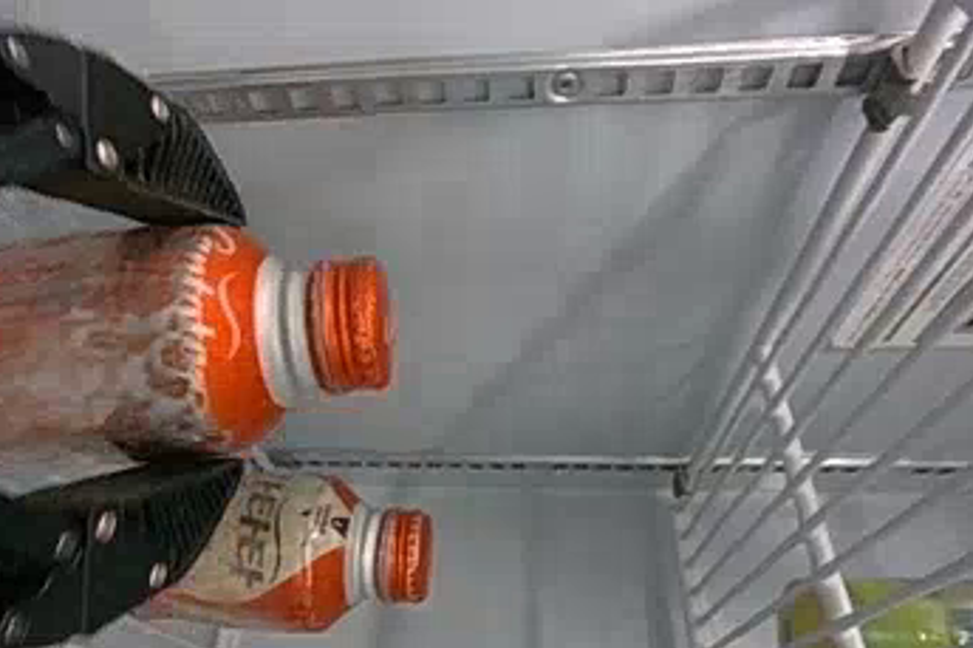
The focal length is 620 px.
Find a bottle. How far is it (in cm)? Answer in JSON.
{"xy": [309, 553], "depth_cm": 23.9}
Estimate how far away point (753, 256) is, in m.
0.25
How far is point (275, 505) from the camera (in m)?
0.25
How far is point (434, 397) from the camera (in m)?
0.35
